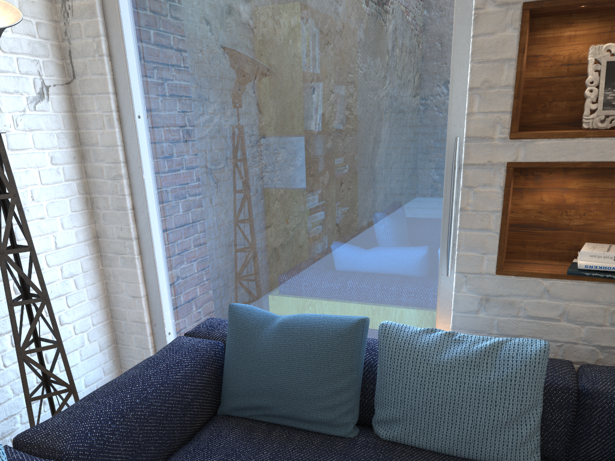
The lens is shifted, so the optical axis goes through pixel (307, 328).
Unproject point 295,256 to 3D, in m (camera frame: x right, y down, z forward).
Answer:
(-0.05, -0.33, 2.38)

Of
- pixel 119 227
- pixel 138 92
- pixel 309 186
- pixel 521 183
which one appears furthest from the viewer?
pixel 119 227

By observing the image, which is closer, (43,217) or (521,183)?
(521,183)

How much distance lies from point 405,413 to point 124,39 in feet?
6.51

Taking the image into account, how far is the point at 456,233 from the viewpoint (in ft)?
6.60

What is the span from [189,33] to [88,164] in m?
0.79

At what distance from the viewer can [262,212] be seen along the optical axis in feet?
7.78

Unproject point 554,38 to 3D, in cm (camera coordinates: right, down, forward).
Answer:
(78, -91, 165)

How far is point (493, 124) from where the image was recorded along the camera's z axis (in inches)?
64.9

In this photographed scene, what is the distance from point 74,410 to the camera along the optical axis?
1.52m

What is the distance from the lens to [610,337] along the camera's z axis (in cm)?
173

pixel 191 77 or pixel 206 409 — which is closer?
pixel 206 409

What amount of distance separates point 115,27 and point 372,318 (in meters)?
1.69

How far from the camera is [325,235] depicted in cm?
229

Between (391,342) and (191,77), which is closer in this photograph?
(391,342)

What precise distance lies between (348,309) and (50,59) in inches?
67.8

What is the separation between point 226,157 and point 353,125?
0.61 m

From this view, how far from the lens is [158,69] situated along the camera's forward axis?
2324mm

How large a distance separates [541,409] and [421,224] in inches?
35.4

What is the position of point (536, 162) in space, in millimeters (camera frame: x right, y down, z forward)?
(718, -518, 1641)

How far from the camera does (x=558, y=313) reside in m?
1.77

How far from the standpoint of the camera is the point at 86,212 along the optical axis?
2.60 metres

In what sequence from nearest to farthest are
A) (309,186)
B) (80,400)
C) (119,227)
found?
(80,400) < (309,186) < (119,227)
